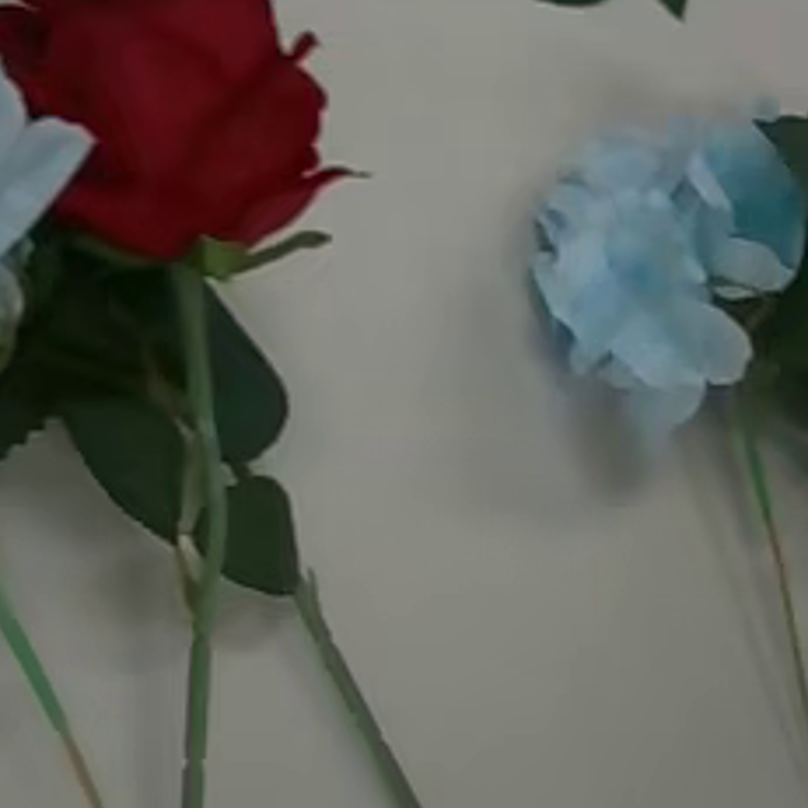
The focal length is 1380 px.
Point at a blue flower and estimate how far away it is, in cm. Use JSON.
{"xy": [634, 267], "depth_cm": 47.1}
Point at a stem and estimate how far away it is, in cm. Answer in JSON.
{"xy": [309, 599], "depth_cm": 40.2}
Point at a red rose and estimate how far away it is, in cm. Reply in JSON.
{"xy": [187, 89], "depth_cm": 30.1}
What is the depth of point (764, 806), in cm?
50.2
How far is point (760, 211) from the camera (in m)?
0.470
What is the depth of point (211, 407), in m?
0.362
